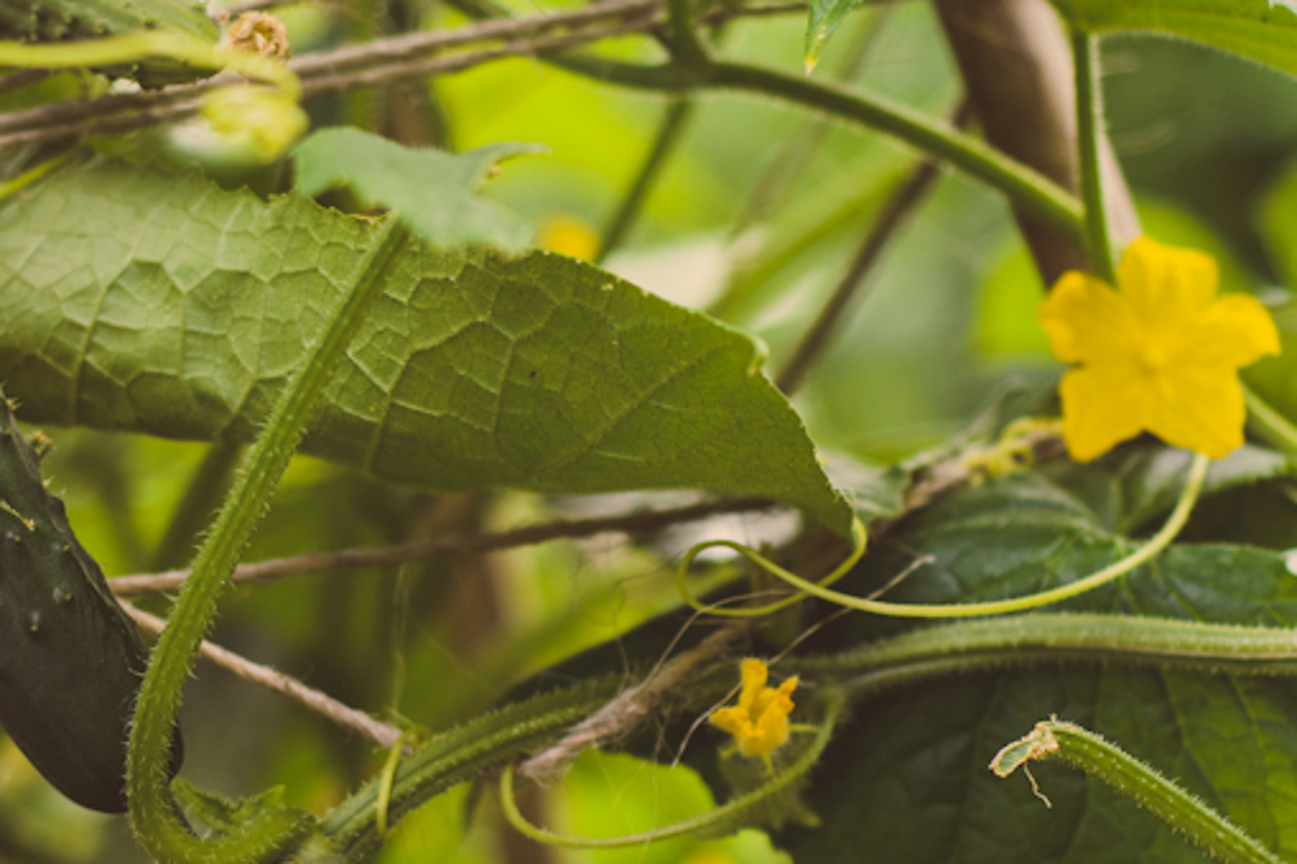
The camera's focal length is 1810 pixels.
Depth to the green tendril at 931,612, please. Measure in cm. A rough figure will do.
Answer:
The depth is 32 centimetres.
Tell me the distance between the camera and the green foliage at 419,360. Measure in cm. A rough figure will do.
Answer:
Estimated at 31 centimetres.
